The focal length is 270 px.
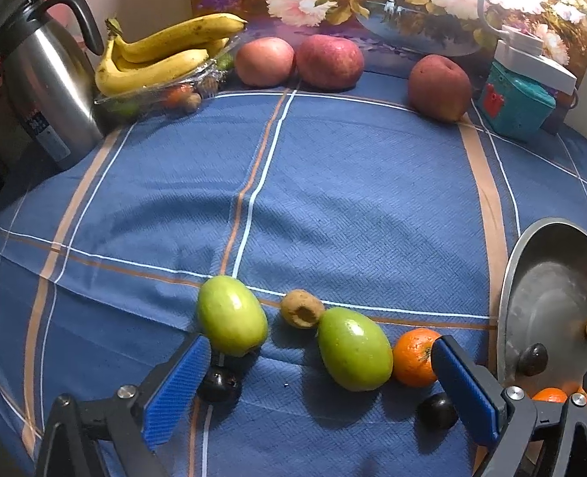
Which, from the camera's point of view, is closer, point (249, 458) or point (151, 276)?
point (249, 458)

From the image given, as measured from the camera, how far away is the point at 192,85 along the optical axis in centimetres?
24.9

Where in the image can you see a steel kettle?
(48, 82)

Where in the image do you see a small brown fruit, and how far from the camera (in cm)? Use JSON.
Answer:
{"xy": [302, 308], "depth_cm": 14.7}

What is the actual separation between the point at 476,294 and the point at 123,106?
0.417 meters

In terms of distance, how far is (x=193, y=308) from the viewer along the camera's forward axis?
0.555 ft

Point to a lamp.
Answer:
(534, 66)

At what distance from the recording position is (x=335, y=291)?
6.69 inches

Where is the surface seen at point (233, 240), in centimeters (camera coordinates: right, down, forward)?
(-4.4, 0.1, 19.2)

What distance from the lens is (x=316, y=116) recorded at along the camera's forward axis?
0.246m

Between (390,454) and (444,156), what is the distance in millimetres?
250

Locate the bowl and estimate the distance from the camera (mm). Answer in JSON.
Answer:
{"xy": [526, 264], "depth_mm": 157}

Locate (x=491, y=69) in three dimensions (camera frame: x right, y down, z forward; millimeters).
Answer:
(237, -221, 212)

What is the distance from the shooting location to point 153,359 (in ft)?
0.507

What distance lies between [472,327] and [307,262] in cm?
12.7

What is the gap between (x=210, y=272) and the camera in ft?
0.593

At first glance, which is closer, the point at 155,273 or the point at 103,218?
the point at 155,273

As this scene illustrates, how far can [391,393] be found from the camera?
13.6 cm

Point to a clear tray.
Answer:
(156, 98)

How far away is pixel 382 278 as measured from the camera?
0.170 meters

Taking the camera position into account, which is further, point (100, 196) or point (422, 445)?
point (100, 196)

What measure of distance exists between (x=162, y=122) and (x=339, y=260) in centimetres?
26.0
